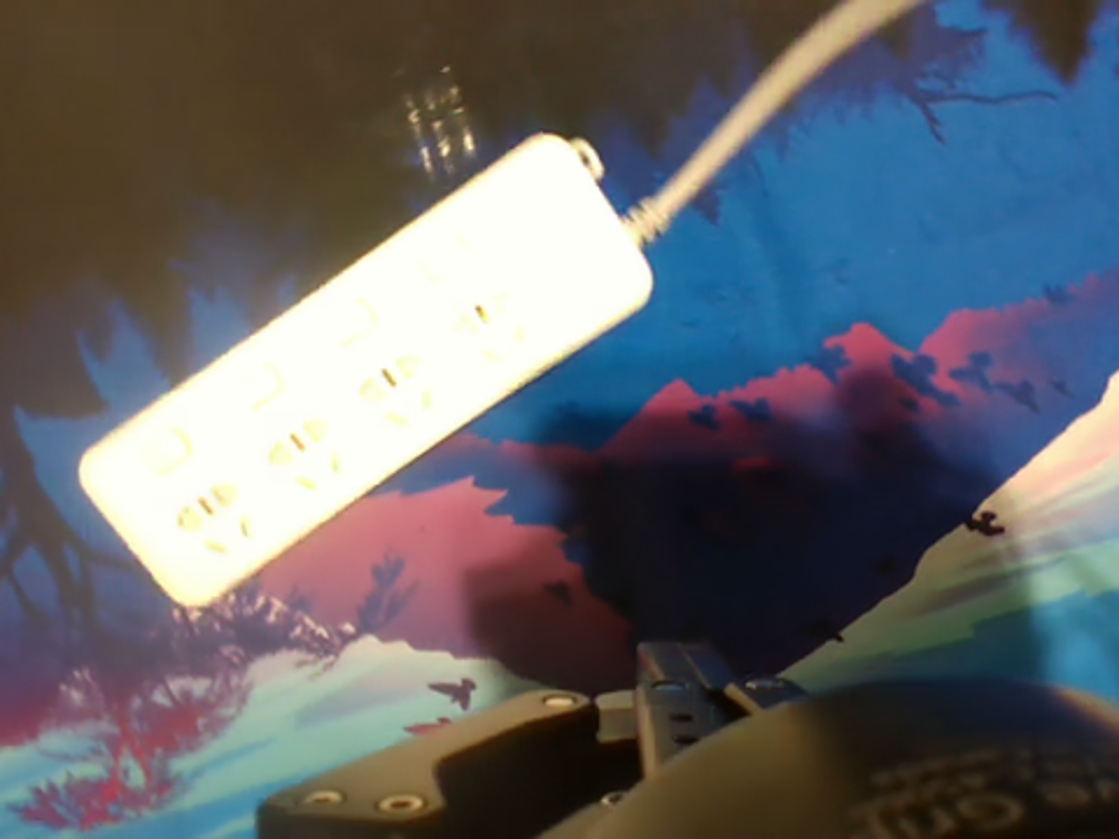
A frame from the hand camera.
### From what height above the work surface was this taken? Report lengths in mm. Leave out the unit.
417

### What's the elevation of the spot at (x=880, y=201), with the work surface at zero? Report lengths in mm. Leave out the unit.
0

